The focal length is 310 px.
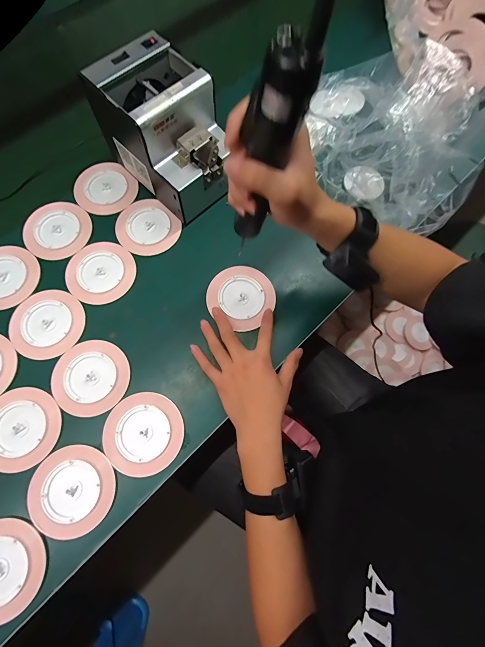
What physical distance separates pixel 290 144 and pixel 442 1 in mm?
742

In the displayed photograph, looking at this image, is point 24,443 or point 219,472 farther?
point 219,472

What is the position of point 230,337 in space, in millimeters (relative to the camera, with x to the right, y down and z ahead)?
(-16, 20, 429)

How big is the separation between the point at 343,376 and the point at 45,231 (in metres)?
0.566

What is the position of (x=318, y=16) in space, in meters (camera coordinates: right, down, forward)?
(0.043, -0.174, 0.174)

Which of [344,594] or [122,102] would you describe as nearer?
[344,594]

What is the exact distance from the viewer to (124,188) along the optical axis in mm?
507

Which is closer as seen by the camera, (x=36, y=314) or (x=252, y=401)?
(x=252, y=401)

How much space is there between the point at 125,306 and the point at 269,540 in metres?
0.354

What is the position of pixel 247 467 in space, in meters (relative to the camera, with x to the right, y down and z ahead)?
(0.006, 0.174, 0.374)

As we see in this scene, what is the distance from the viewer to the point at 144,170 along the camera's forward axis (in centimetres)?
45.7

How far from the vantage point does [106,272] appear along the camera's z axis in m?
0.465

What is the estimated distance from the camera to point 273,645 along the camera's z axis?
1.040ft

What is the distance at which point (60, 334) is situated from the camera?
435mm

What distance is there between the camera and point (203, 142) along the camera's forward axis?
418mm

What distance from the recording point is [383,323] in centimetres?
93.3

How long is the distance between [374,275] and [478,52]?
24.25 inches

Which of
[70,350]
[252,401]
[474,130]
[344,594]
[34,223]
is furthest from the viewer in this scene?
[474,130]

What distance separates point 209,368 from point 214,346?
31 mm

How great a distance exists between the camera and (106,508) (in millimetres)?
378

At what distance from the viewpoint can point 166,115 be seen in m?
0.389

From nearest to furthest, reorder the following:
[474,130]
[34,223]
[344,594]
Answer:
1. [344,594]
2. [34,223]
3. [474,130]

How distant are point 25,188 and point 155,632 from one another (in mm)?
1386
